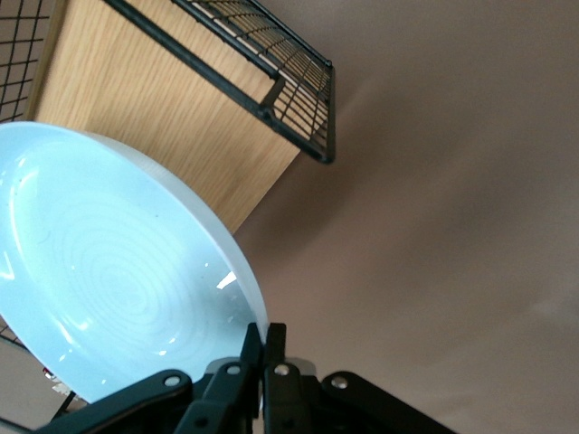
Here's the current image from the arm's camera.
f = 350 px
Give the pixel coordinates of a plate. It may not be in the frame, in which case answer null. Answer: (108, 280)
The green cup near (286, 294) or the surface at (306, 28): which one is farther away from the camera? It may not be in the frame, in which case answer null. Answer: null
